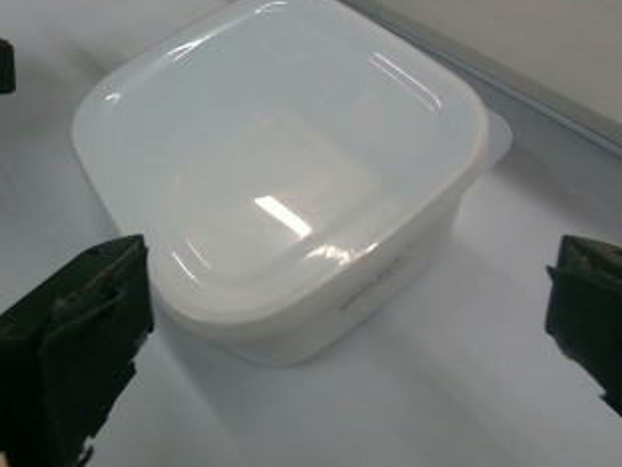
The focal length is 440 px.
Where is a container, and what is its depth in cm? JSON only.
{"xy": [278, 176], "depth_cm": 12.3}
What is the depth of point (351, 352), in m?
0.165
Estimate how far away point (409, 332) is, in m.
0.166
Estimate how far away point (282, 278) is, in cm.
10.8
